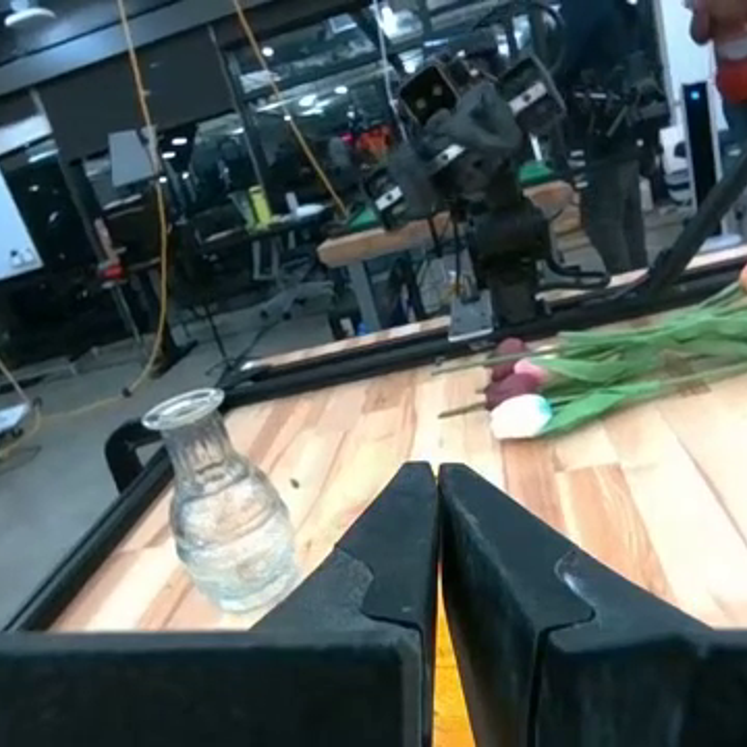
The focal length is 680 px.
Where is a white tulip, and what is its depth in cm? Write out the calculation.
Pixel: (519, 418)
Edges: (490, 417), (550, 417)
Apparent size = 550 - 490 = 60 px
Real size ≈ 4.6 cm
Distance = focal length · real size / apparent size = 680 · 4.6 / 60 = 52.1 cm
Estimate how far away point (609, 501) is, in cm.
42.3
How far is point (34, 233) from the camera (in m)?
4.926
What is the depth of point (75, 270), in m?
4.929
